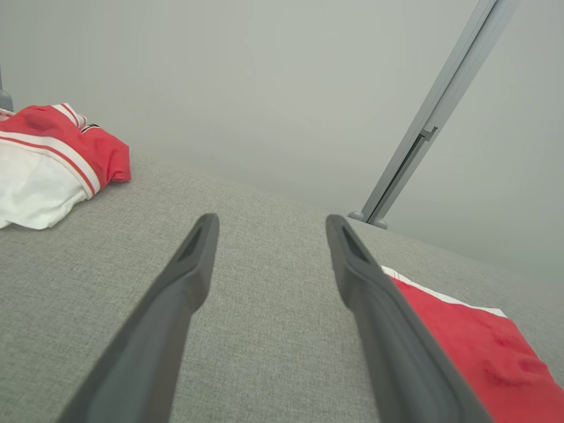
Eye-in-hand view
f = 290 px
(1) Of the point at column 185, row 115 and the point at column 511, row 287, which has the smaller depth?
Solution: The point at column 511, row 287.
(2) Between the point at column 54, row 234 and the point at column 495, row 136, how far is it? Use cm.
Solution: Looks like 79.3 cm.
(3) What depth does the camera see the point at column 54, row 234 at? Use cm.
Solution: Around 24.1 cm.
(4) How far away does the point at column 190, row 184 sit from the point where this was shot? Use cm.
Solution: Roughly 37.4 cm from the viewpoint.
(5) If I drew a straight line from the point at column 511, row 287 to the point at column 218, row 309, how long would it be? Use cm.
Solution: About 43.0 cm.
(6) how far away is the point at column 495, row 136 from the camera in this shot
Use cm.
Solution: The point at column 495, row 136 sits about 62.1 cm away.
(7) The point at column 218, row 309 is how far from the camera? Use cm.
Solution: Estimated at 22.9 cm.
(8) Range to the point at column 489, row 278? Use cm.
Solution: Close to 41.4 cm.
